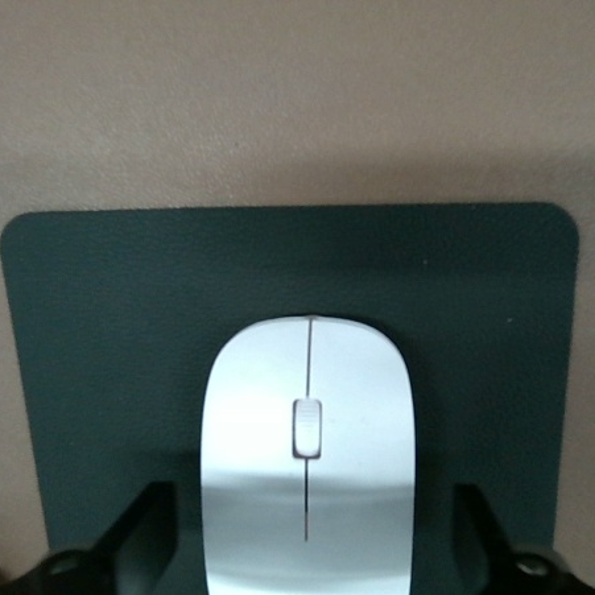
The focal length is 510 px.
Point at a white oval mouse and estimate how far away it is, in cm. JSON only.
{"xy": [308, 432], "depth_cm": 13.8}
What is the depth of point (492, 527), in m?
0.126
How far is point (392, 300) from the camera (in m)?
0.148
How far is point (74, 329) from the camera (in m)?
0.152
